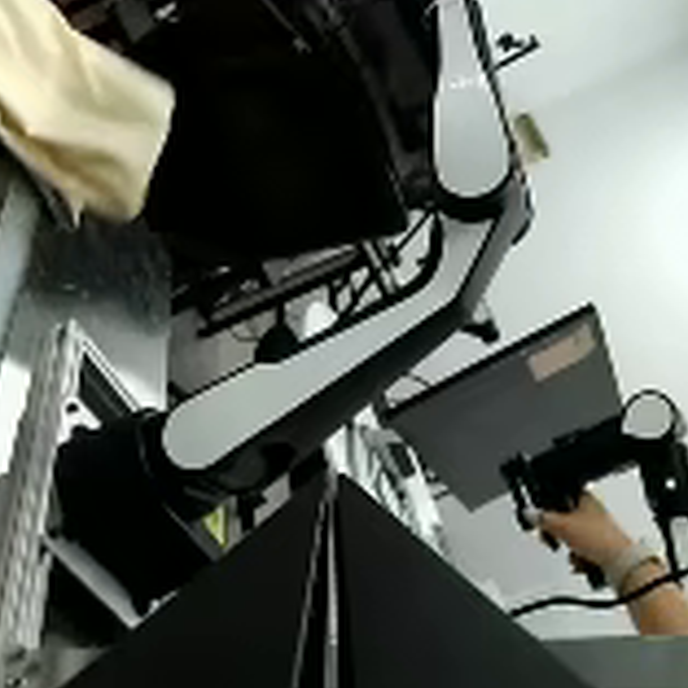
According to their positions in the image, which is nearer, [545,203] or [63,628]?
[63,628]

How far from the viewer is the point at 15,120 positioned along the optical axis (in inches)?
37.54

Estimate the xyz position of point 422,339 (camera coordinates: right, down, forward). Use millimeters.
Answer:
(56, -3, 746)

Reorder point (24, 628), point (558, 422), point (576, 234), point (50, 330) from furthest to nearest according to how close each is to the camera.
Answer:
point (576, 234)
point (558, 422)
point (50, 330)
point (24, 628)

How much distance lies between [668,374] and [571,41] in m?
2.214

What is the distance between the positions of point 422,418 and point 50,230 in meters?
0.931

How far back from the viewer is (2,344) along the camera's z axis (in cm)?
80.4

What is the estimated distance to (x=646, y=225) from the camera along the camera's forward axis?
16.416ft

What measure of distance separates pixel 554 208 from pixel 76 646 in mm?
4812

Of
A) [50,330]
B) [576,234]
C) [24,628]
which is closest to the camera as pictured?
[24,628]

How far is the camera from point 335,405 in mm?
743

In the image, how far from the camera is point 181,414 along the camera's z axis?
0.741 meters

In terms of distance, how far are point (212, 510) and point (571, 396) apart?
4.137ft

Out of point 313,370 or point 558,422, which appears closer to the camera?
point 313,370

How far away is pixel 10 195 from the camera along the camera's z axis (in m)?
0.923

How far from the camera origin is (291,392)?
28.71 inches

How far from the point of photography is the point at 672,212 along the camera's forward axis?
5.010 metres

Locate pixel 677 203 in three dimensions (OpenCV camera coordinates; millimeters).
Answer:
(1584, -668, 5043)

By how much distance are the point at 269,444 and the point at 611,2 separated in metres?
5.428

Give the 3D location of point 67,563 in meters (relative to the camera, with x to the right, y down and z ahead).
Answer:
(-0.190, 0.151, 0.719)

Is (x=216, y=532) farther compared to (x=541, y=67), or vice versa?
(x=541, y=67)

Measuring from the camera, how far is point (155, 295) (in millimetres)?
1196

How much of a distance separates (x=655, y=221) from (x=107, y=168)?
4326mm
